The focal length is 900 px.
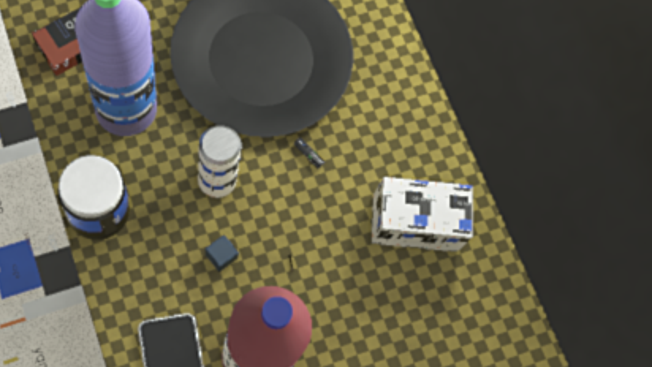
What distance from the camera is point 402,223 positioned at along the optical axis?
118.0cm

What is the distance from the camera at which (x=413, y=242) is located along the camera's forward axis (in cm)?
122.5

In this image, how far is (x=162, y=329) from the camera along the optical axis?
45.24 inches

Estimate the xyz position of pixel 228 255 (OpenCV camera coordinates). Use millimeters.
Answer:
(-128, 95, 1172)

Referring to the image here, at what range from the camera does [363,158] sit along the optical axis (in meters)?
1.281

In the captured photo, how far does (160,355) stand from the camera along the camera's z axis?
3.732ft

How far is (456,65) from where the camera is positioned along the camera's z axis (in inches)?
66.20

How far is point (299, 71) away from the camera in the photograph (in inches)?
51.53

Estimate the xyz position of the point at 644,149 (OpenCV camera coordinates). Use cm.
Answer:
(41.1, -4.3, 122.5)

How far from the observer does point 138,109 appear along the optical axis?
1.177 meters

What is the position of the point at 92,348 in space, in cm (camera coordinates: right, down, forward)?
(-51.7, 36.8, 193.9)

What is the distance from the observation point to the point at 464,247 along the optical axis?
4.124ft
